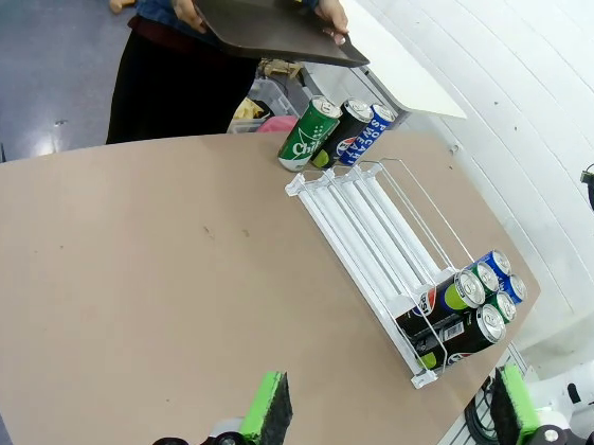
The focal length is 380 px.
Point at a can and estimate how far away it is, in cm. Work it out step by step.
Pixel: (319, 121)
Endpoints: (295, 126), (321, 143)
Apparent span = sqrt((321 - 295)^2 + (143 - 126)^2) = 31 px
True span: about 4.9 cm
Depth = focal length * true span / apparent span = 380 * 4.9 / 31 = 60.1 cm
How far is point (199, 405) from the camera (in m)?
0.363
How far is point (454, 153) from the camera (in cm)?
205.4
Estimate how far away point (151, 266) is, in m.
0.408
